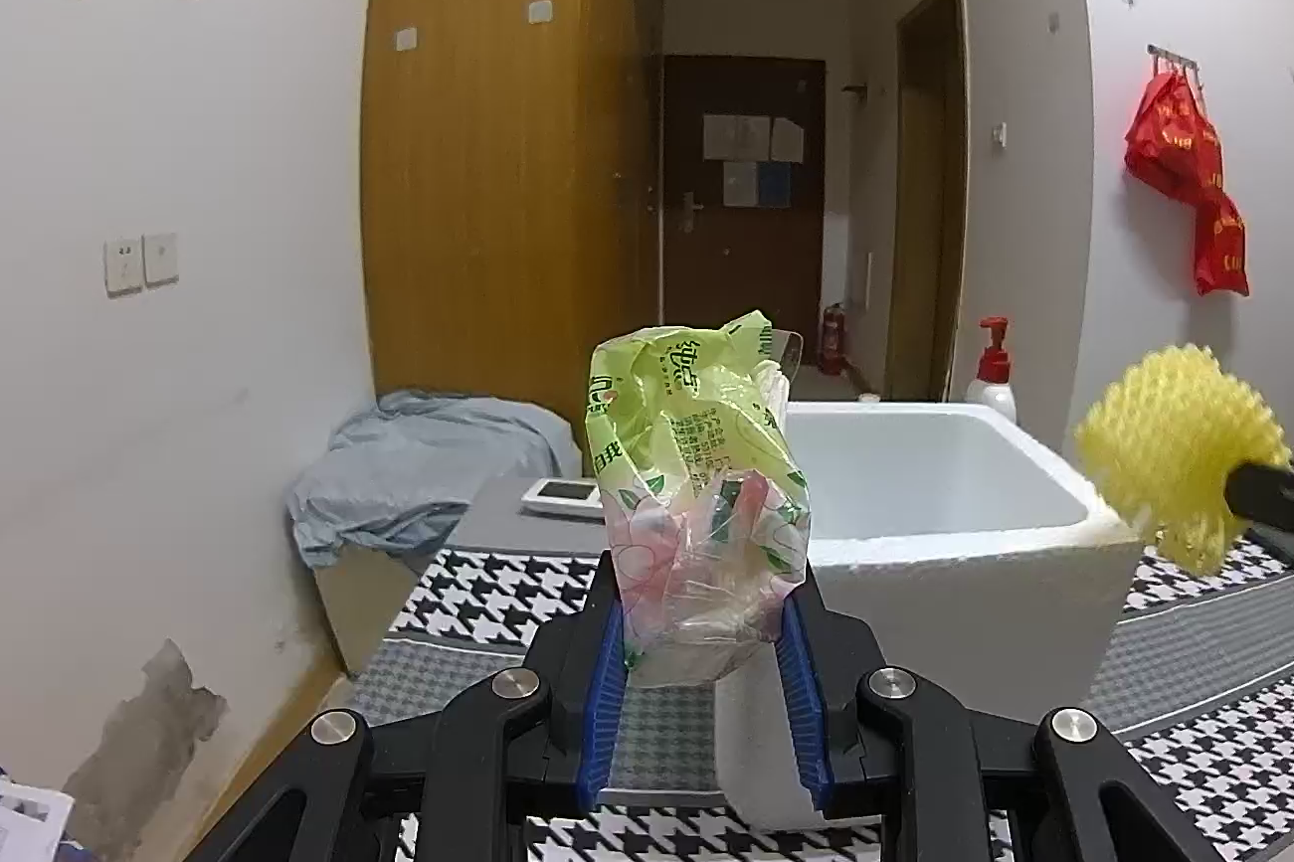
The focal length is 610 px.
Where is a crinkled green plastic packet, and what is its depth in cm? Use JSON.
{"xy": [704, 490], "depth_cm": 11.2}
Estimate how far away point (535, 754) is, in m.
0.068
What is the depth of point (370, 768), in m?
0.062
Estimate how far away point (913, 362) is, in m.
2.911
